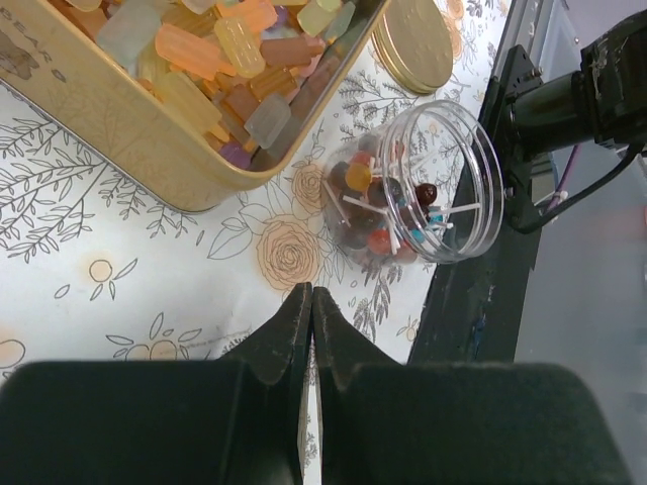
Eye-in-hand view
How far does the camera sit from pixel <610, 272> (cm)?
Looks like 51.7 centimeters.
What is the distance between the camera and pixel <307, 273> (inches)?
The depth is 8.3 inches.
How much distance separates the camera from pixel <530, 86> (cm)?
Its depth is about 41.4 centimeters.
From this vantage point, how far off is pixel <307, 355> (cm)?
The depth is 8.8 centimeters.
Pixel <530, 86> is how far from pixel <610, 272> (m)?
Approximately 0.280 meters.
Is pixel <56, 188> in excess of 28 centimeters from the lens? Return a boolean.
False
